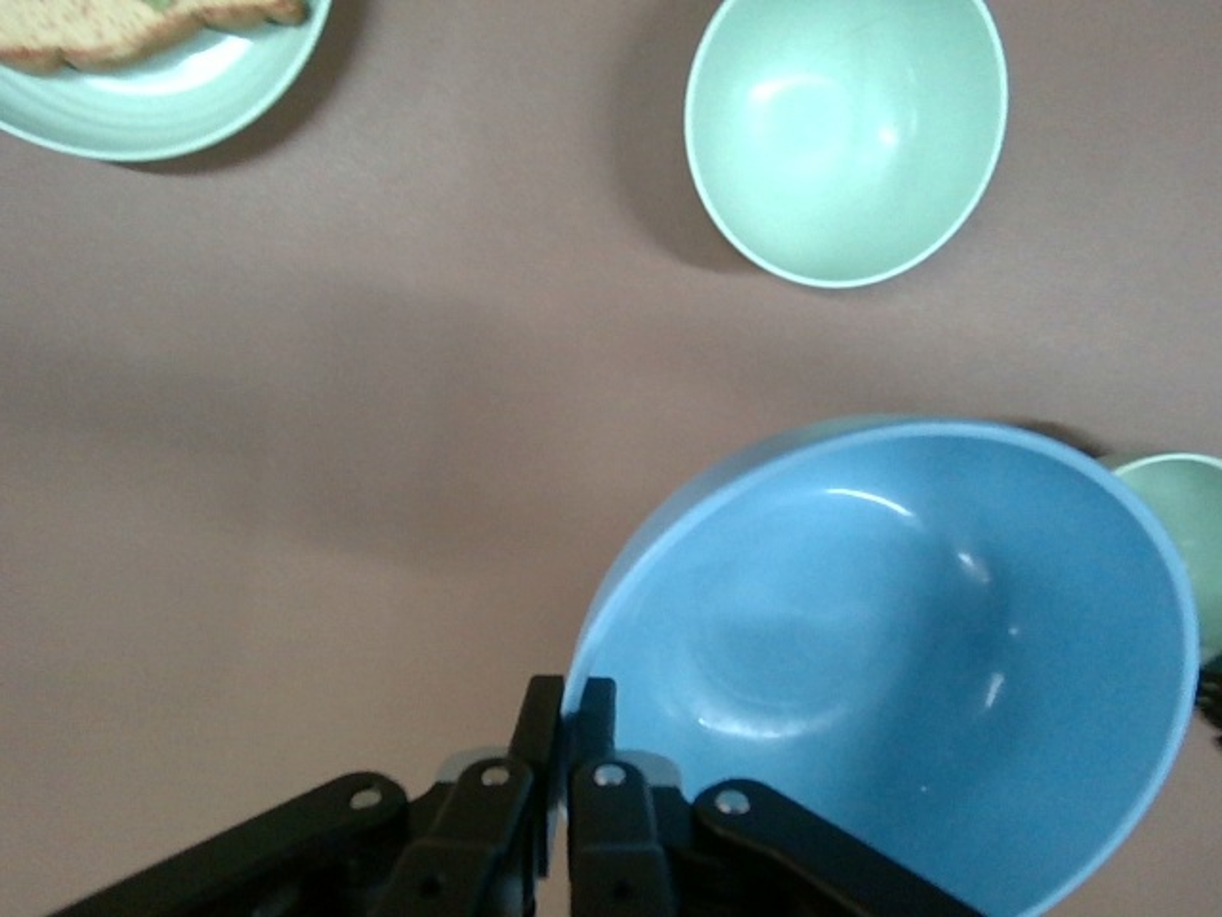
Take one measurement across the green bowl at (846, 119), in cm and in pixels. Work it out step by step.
Physical size ≈ 13.3 cm
Edge pixels: (686, 143), (1001, 143)
Apparent size = 1001 − 686 = 315 px
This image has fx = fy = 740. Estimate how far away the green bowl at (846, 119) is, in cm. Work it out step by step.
Depth = focal length × physical size ÷ apparent size = 740 × 13.3 ÷ 315 = 31.2 cm
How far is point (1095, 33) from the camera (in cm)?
34.9
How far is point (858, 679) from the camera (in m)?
0.201
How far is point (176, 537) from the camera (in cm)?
38.7
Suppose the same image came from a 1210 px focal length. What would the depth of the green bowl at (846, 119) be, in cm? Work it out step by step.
Depth = focal length × physical size ÷ apparent size = 1210 × 13.3 ÷ 315 = 51.1 cm
